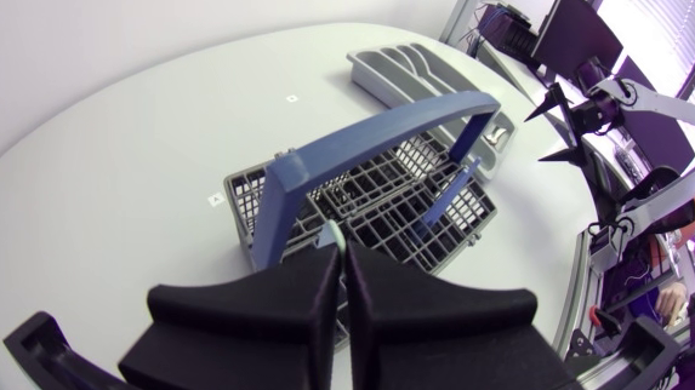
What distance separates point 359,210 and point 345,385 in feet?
0.608

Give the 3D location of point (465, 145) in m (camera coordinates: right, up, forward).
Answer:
(0.119, 0.048, 0.257)

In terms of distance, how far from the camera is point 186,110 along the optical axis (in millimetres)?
378

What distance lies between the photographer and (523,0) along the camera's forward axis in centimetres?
130.7

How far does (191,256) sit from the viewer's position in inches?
10.43

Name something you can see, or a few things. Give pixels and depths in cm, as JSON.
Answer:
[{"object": "basket", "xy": [372, 208], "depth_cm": 21.6}]

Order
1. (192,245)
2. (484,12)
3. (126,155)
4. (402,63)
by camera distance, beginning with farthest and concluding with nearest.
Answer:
(484,12), (402,63), (126,155), (192,245)

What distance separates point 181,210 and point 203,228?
0.039m

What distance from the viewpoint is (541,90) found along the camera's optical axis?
99.9cm

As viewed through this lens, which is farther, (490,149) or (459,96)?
(490,149)

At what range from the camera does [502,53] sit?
3.711 feet

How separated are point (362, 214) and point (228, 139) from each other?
0.260 metres

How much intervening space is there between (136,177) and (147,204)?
0.165 ft

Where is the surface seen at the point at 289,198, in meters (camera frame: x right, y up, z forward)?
(-0.023, -0.001, 0.109)

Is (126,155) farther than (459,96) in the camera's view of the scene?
Yes

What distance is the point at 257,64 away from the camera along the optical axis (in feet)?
1.617

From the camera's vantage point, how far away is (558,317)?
1.093 ft

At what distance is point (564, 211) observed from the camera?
0.498 metres
